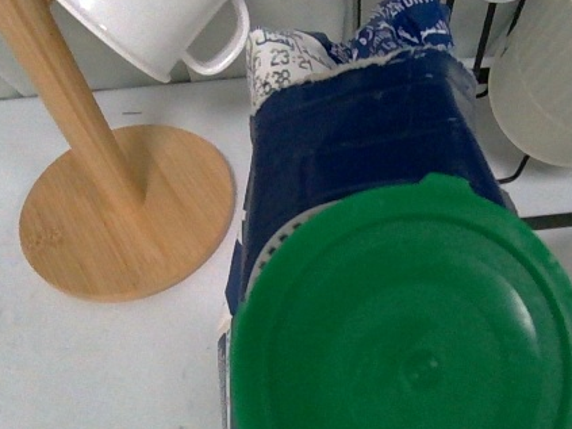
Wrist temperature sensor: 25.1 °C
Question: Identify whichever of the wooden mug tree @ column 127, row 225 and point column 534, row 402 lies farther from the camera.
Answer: the wooden mug tree @ column 127, row 225

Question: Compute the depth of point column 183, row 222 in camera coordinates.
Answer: 31.2 centimeters

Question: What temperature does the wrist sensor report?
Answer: The wrist sensor reports 25.1 °C.

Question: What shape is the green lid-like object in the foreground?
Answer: Round

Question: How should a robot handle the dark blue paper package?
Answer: It should grip the package gently and keep it upright so the paper doesn't tear or spill its contents.

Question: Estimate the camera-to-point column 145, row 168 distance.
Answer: 33.8 centimeters

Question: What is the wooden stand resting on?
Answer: The wooden stand is resting on a white surface.

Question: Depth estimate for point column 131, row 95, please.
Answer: 40.0 centimeters

